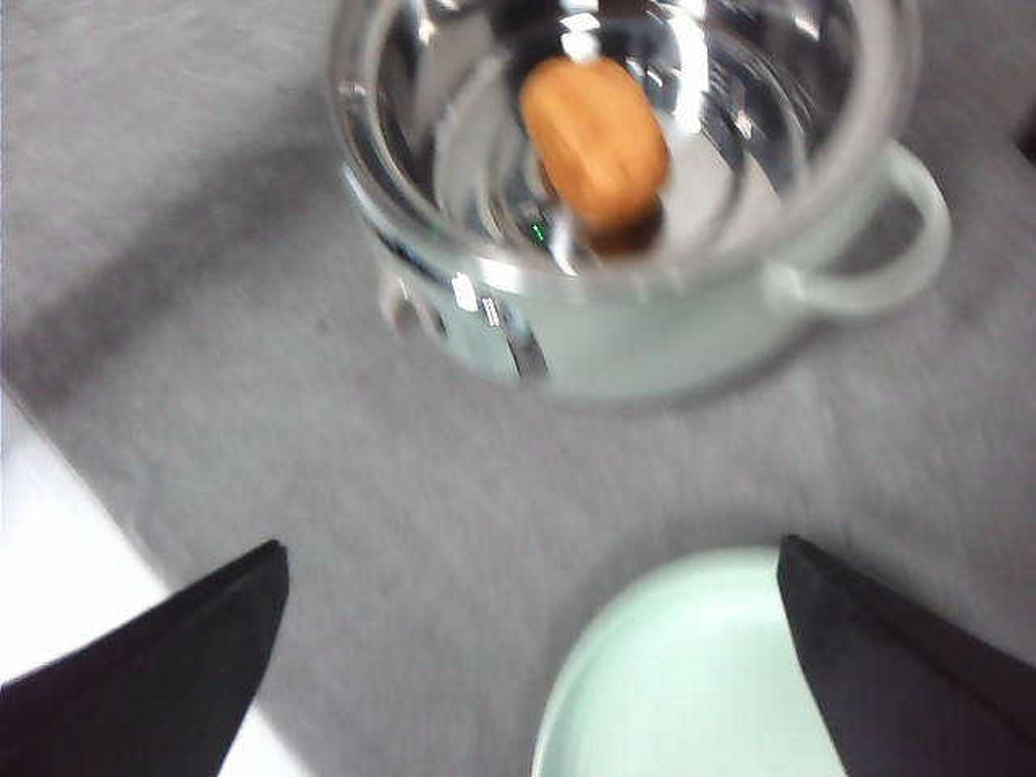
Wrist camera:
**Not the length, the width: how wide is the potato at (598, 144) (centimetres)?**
5.5 centimetres

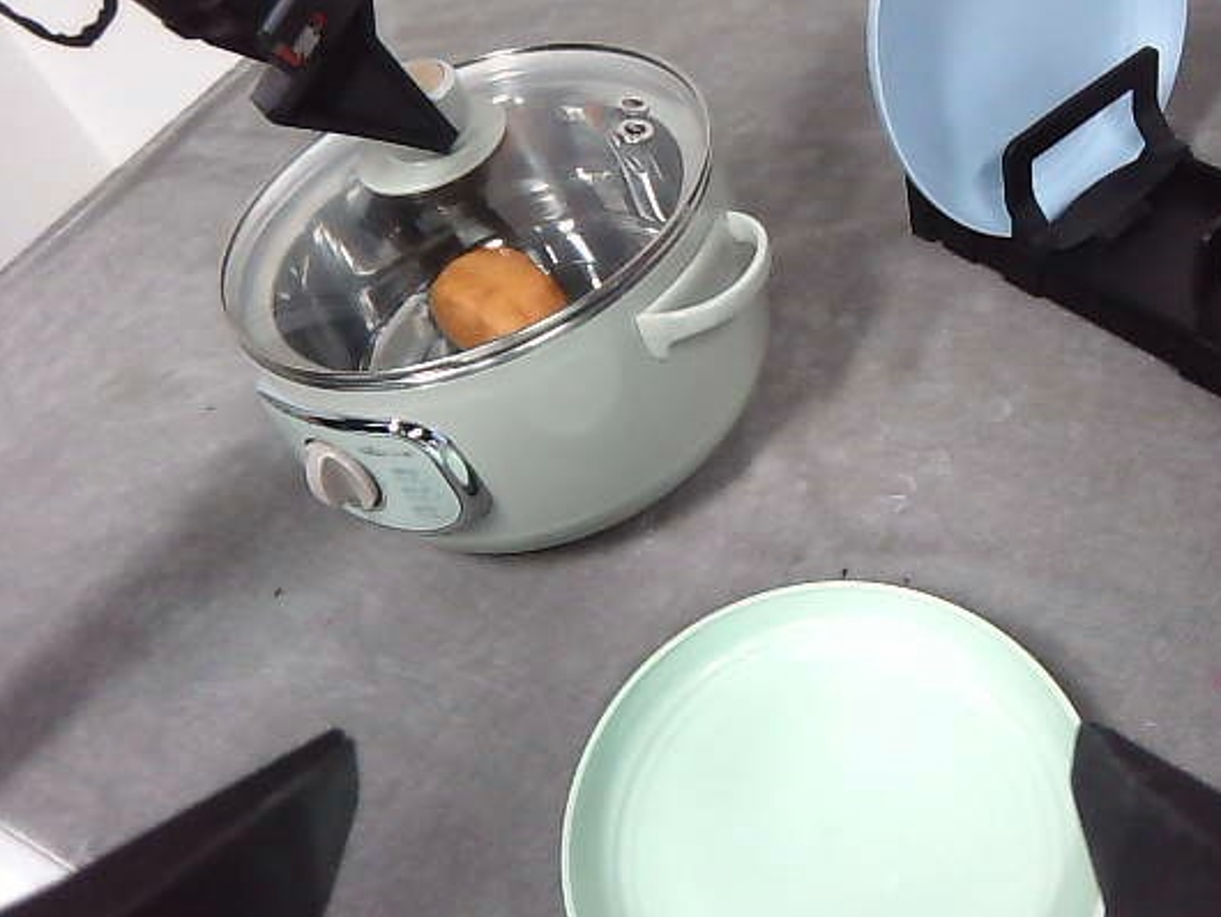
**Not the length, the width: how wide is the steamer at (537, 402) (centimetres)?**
22.2 centimetres

